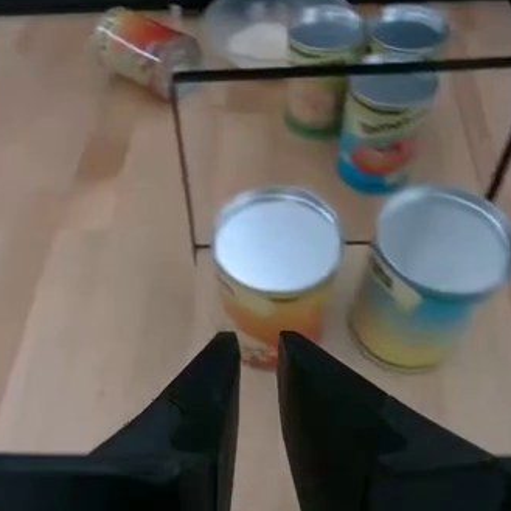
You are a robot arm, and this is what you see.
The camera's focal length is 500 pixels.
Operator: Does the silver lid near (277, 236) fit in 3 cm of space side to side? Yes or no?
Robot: No
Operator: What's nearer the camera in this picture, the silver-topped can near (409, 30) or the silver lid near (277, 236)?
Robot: silver lid
